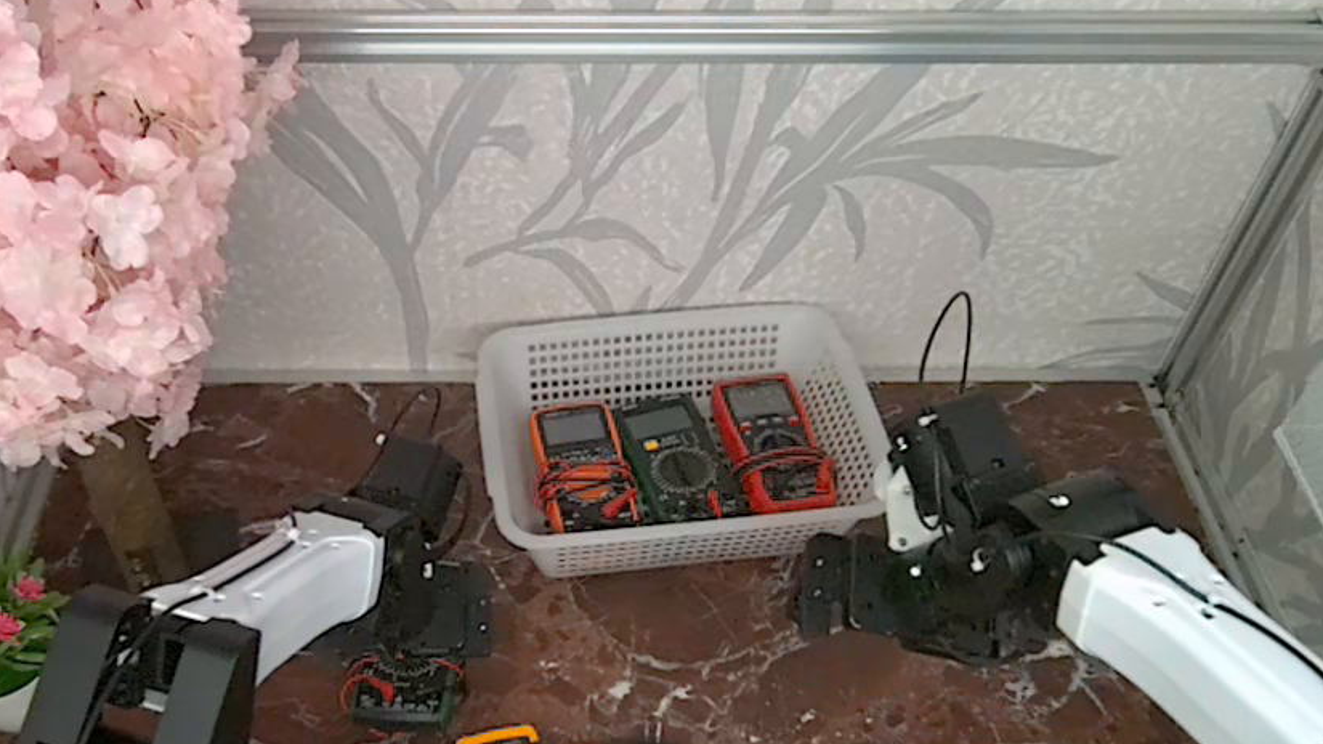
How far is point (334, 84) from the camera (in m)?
1.017
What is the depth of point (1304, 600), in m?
1.084
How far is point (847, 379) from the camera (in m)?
1.109
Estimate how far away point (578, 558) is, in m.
1.026
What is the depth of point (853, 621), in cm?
75.8
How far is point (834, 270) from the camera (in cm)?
118.0
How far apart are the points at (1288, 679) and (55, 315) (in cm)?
61.8
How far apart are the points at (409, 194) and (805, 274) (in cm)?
40.0
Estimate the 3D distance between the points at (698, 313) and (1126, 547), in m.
0.671
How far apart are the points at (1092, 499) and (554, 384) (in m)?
0.625
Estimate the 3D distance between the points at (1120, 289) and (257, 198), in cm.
86.0
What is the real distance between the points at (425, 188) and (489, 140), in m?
0.081
